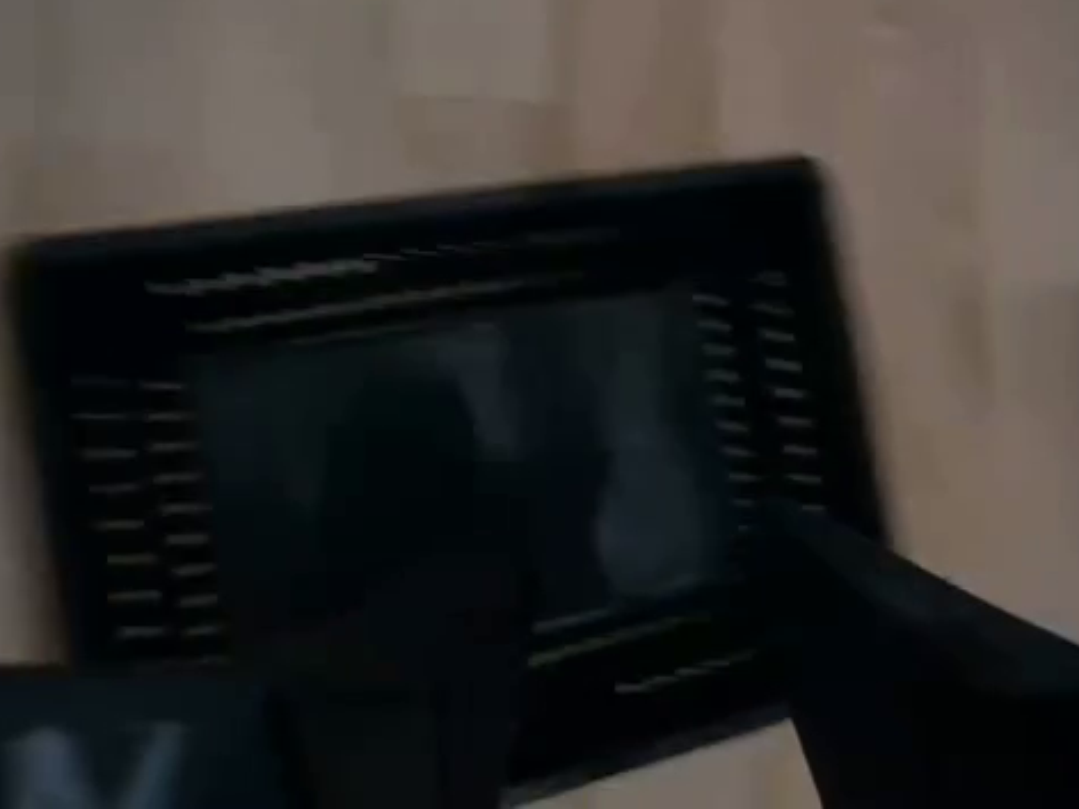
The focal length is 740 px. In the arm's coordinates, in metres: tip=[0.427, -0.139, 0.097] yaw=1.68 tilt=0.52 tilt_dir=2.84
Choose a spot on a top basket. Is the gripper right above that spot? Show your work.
Top basket: pixel (435, 421)
Going straight down, the gripper lands at: (544, 517)
Offset right in the image: about -0.031 m
Offset up in the image: about 0.027 m
Image right, in the arm's axes = (cos(yaw), sin(yaw)) = (cos(1.68), sin(1.68)) = (-0.109, 0.994)
Image up, in the arm's axes = (-sin(yaw), cos(yaw)) = (-0.994, -0.109)
Move = offset right * image right + offset up * image up = -0.031 * (-0.109, 0.994) + 0.027 * (-0.994, -0.109) = (-0.023, -0.034) m
Target = tip + move = (0.427, -0.139) + (-0.023, -0.034) = (0.404, -0.173) m
Distance to move = sqrt((-0.023)^2 + (-0.034)^2) = 0.041 m
Lined up (within 0.02 m)? 0.041 >= 0.02, so no
